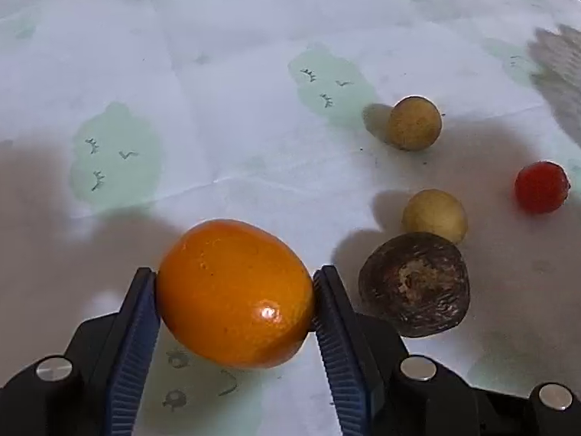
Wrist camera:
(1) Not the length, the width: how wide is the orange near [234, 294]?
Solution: 0.038m.
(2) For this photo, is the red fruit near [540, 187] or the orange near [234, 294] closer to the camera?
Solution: The orange.
